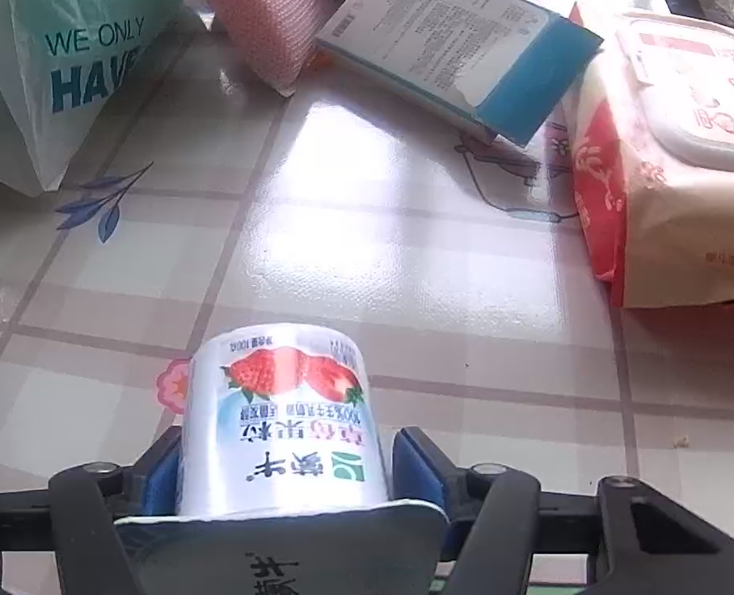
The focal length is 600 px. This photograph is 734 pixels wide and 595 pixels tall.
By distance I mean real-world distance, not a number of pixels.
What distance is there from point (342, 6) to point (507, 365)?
0.222 meters

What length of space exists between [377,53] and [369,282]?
13.8cm

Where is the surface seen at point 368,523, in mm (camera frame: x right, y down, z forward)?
(1, 35, 90)

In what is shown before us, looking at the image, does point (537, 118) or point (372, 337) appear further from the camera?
point (537, 118)

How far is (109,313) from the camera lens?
21.3 centimetres

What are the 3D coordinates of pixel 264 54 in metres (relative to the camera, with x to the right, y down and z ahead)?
(-0.049, -0.124, 0.286)

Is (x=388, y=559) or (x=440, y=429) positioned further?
(x=440, y=429)

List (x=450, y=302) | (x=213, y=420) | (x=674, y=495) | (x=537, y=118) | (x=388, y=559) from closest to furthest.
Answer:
(x=388, y=559), (x=213, y=420), (x=674, y=495), (x=450, y=302), (x=537, y=118)

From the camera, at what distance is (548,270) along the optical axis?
23.1 cm

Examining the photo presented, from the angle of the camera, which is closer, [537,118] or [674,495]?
[674,495]

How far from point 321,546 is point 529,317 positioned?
0.147m

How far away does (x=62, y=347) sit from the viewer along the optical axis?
20.3 cm

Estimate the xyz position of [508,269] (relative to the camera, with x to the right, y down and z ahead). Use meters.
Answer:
(0.055, -0.011, 0.231)

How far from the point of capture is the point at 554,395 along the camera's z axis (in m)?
0.198

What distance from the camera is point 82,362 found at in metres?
0.200

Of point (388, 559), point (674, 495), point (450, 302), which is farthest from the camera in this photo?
point (450, 302)

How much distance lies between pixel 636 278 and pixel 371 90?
17.1cm

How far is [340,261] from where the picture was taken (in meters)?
0.231

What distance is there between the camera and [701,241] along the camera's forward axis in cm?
19.6

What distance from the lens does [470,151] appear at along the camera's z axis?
0.903 ft

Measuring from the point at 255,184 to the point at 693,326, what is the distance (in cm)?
19.4

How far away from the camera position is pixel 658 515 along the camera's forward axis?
0.267 feet

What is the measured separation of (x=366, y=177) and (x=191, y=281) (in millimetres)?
90
